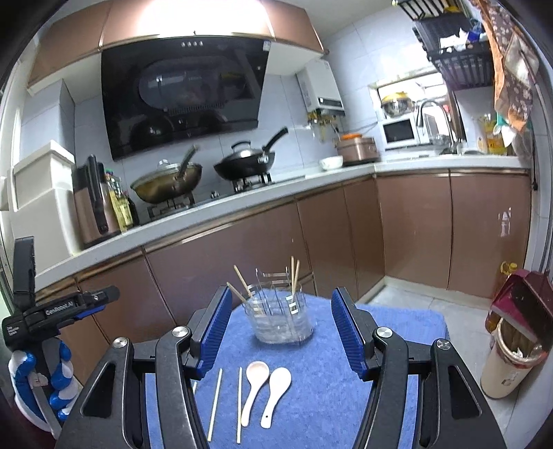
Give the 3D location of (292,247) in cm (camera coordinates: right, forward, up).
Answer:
(4.3, 81.8, -4.9)

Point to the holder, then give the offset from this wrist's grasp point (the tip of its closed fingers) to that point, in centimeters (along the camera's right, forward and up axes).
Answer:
[280, 318], offset (-0.4, 30.7, -14.3)

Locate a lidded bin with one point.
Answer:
(512, 356)

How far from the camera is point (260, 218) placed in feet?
2.383

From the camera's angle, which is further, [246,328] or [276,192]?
[276,192]

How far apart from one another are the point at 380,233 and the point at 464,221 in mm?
530

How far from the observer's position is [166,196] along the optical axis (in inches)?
29.51

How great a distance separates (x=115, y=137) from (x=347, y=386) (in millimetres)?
1269

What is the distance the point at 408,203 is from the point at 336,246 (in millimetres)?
481

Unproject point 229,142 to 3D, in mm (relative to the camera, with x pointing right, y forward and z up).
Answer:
(-321, 1197, 572)

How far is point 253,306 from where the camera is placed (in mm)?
450

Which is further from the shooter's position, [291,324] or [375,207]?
[375,207]

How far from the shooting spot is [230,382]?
365 mm

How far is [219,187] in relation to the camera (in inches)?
46.94

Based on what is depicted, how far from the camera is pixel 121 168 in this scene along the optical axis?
85.5cm

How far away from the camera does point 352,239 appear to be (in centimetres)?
102.4

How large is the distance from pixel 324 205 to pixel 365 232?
353 millimetres

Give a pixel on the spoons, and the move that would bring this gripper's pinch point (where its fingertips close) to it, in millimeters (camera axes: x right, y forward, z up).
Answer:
(256, 383), offset (-52, 217, -259)

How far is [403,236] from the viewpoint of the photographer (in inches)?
42.57

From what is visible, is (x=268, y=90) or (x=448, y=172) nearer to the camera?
(x=448, y=172)
